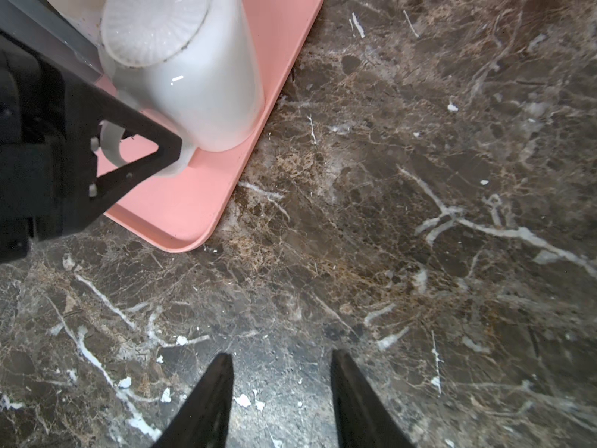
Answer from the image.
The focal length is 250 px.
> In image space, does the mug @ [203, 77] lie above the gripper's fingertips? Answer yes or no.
yes
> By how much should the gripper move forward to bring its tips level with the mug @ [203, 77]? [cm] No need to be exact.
roughly 10 cm
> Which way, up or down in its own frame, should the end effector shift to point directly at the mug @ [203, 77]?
up
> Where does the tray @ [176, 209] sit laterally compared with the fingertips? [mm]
left by 89 mm
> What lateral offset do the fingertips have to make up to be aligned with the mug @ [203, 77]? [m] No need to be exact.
left by 0.04 m
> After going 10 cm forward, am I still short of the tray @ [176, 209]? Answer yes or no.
yes
